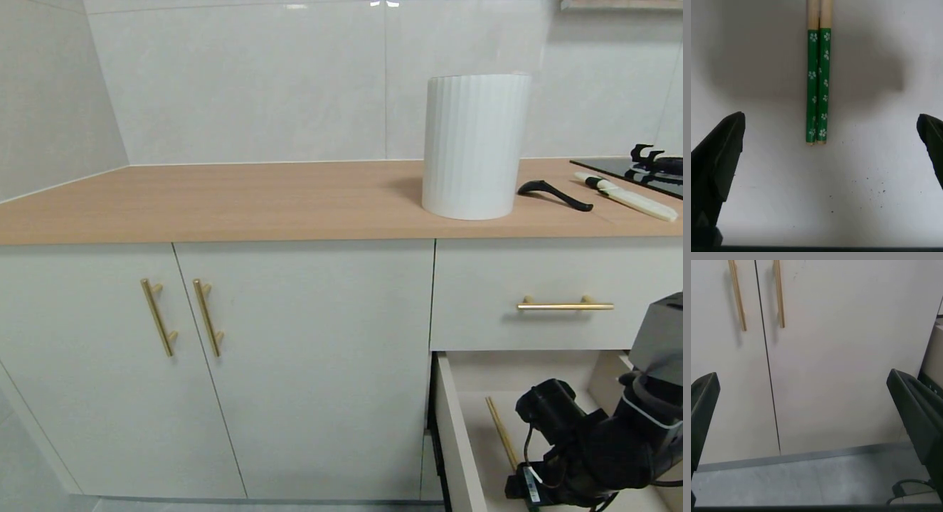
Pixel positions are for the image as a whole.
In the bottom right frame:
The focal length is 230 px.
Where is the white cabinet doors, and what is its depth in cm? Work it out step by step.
Location: (844, 344)
Endpoints: (769, 357), (922, 357)
Size in the image = 922 - 769 = 153 px
Physical size ≈ 41.0 cm
Depth = focal length × physical size / size in the image = 230 × 41.0 / 153 = 61.6 cm
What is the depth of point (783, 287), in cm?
48.0
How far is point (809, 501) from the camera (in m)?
0.773
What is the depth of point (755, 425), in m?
0.703
